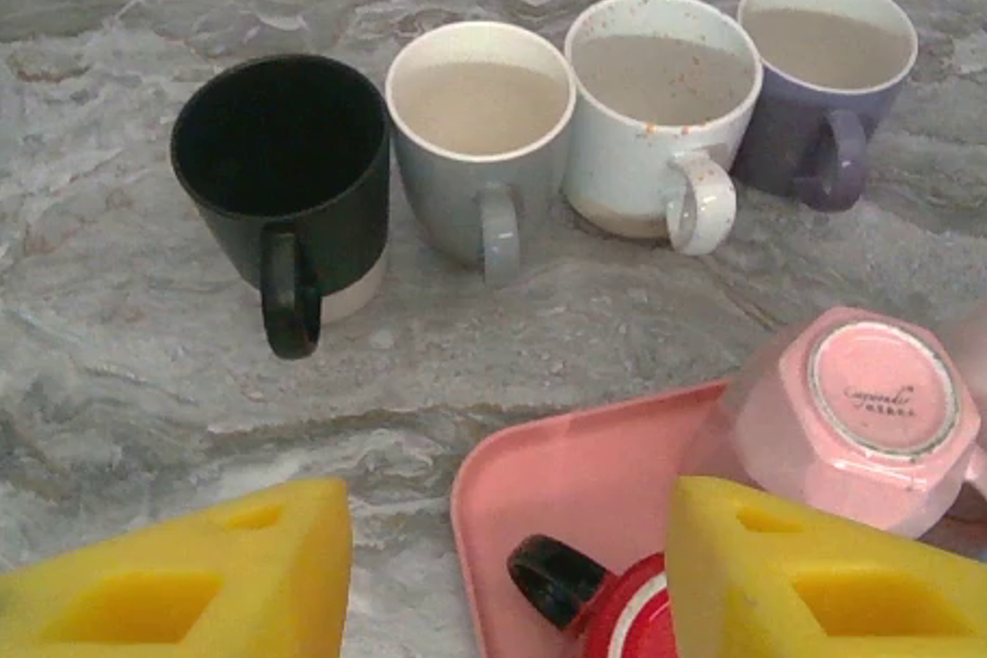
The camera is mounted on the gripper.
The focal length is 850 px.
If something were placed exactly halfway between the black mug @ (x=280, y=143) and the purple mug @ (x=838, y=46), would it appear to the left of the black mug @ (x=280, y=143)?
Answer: no
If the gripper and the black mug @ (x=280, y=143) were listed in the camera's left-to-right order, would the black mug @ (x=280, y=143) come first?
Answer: yes
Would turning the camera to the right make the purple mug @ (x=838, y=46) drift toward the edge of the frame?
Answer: no
